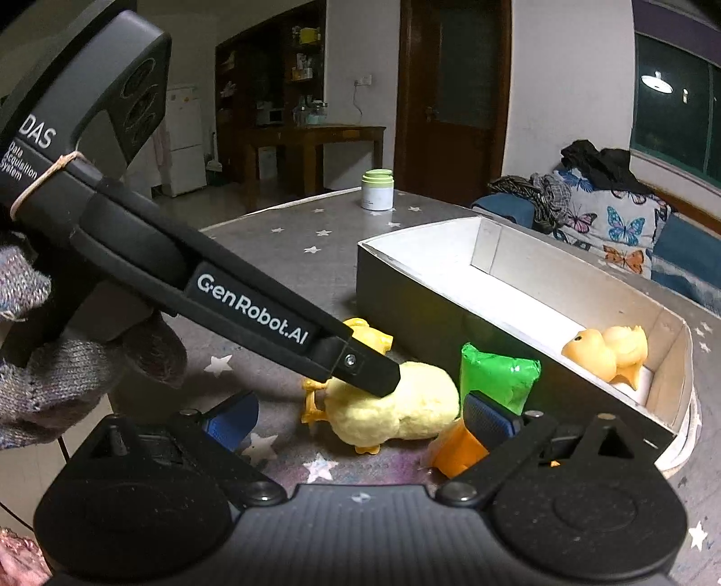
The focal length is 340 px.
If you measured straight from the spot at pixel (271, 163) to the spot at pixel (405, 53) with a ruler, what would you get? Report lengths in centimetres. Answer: 254.8 centimetres
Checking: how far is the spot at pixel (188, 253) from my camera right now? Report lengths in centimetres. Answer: 7.4 centimetres
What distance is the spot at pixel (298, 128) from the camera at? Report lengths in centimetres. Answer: 195.7 centimetres
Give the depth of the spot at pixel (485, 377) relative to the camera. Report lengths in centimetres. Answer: 17.2 centimetres
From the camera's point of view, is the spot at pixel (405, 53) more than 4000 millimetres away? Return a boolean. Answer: false
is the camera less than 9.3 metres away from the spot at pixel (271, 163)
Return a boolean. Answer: true
